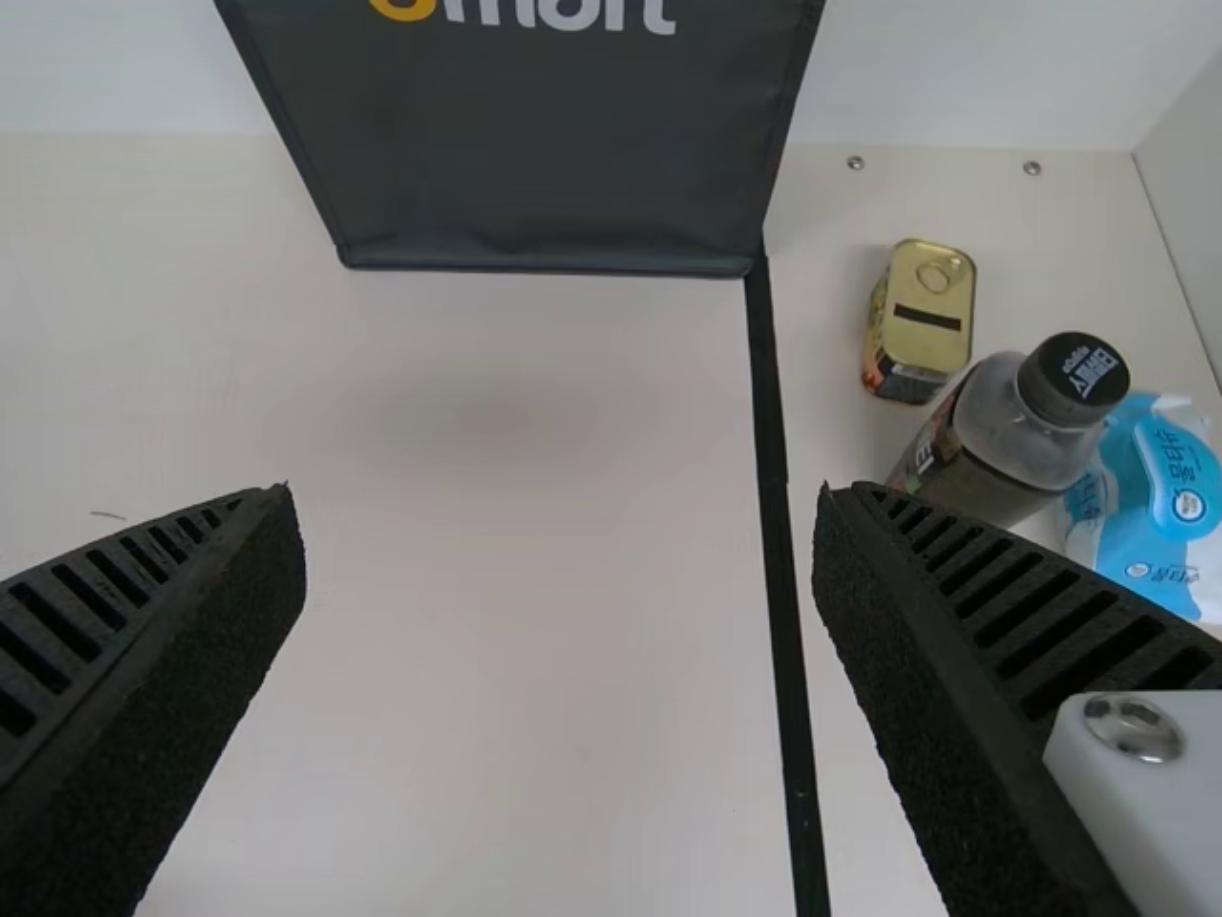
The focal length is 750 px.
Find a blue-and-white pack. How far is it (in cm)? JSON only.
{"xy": [1142, 511], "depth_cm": 40.6}
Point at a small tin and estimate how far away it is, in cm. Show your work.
Position in the image: (923, 300)
Opposite edges: (909, 401), (932, 243)
Size in the image = sqrt((932 - 909)**2 + (401 - 243)**2) = 160 px
Real size ~ 10.6 cm
Distance = focal length * real size / size in the image = 750 * 10.6 / 160 = 49.7 cm
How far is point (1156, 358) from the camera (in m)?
0.52
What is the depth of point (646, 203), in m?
0.48
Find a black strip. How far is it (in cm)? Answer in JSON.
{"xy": [787, 644], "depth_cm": 43.1}
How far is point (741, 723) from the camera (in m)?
0.41
